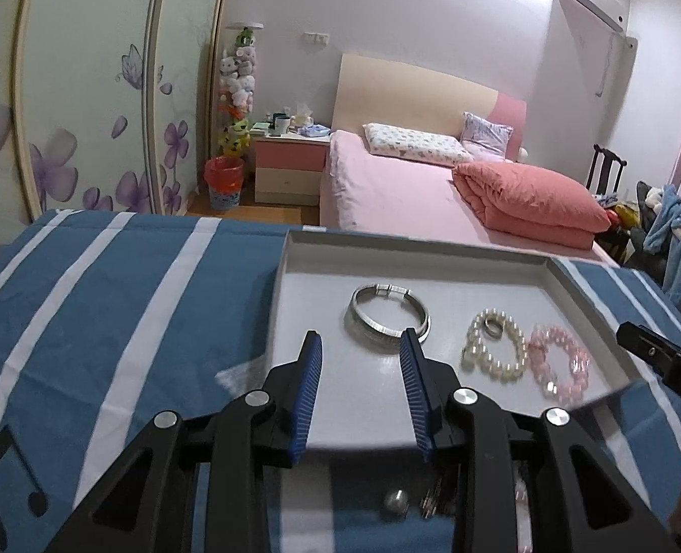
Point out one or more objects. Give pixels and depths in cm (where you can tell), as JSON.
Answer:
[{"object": "pink bead bracelet", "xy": [561, 362]}, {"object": "silver bangle", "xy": [387, 319]}, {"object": "pearl bracelet", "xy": [495, 348]}, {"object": "white tray", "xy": [513, 290], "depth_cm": 32.2}]

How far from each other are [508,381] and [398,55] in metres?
2.186

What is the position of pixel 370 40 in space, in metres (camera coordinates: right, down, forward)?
(0.175, -1.573, 1.631)

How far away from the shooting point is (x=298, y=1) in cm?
142.2

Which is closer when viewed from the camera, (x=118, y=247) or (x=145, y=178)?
(x=118, y=247)

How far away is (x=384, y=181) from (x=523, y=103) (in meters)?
1.590

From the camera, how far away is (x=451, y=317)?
27.6cm

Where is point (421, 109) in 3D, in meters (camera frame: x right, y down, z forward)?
(0.547, -1.159, 1.882)

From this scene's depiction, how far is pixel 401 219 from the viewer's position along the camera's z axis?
43.59 inches

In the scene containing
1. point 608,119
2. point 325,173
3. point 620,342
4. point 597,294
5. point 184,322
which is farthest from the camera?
point 608,119

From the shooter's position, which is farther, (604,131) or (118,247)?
(604,131)

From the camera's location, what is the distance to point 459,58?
1.701 m

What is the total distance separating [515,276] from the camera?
0.338m

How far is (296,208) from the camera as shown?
198.2cm

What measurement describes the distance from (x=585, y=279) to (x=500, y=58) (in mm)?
2244

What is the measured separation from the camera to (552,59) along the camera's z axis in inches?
64.03

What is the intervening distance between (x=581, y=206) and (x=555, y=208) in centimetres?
18.3

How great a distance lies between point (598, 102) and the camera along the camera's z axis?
5.929 ft
